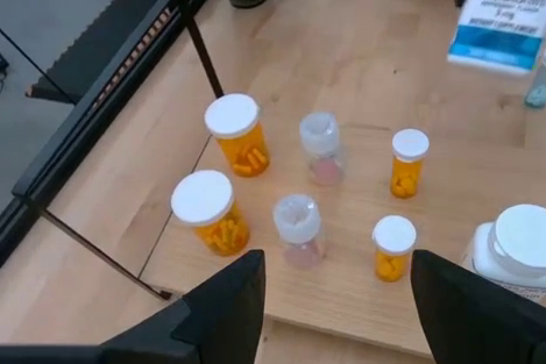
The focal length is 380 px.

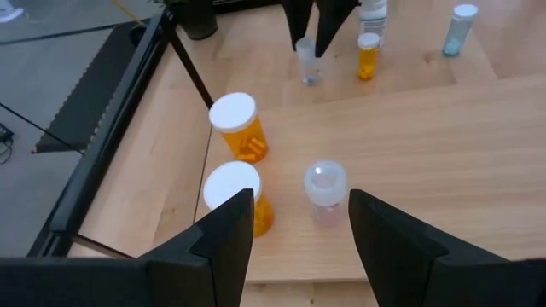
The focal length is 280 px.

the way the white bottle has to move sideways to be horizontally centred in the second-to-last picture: left.
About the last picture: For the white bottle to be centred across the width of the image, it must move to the left.
